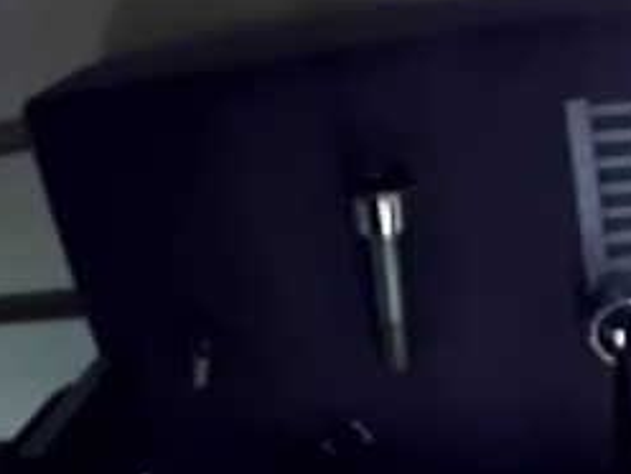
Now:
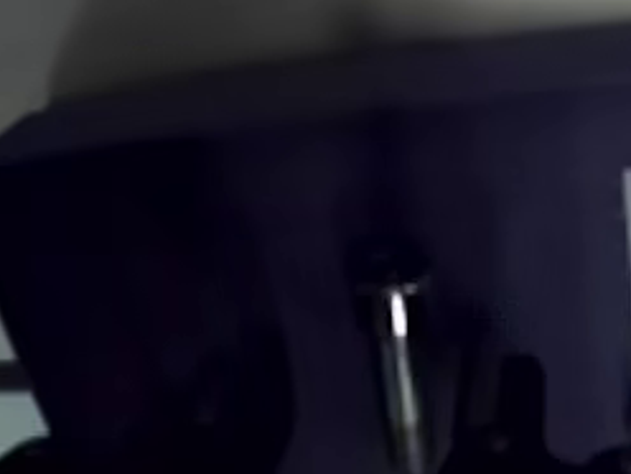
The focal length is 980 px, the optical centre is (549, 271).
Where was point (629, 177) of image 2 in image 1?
[571, 107]
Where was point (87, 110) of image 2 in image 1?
[137, 61]
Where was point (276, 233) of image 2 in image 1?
[288, 160]
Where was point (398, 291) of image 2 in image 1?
[385, 196]
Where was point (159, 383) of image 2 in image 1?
[186, 297]
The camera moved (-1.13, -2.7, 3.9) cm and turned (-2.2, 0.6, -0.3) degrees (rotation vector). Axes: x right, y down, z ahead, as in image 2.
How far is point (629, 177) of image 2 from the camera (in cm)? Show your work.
In image 1: (571, 107)
Lens distortion: small
With the camera's turn undone = (571, 107) rotated by (2.2, -0.6, 0.3) degrees = (562, 68)
Shift in y = 68 − 177 = -109 px
Pixels from centre = 68 − 271 = -203 px
Depth = (focal length × move down − pixels from centre × move ahead) / shift = (980 × (-2.7) − (-203) × 3.9) / (-109) = (-2646 − (-791.7)) / (-109) = -1854.3 / (-109) = 17.0 cm
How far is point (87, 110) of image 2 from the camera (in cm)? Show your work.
In image 1: (137, 61)
Lens distortion: too large to triangulate
Depth ≈ 16.6 cm
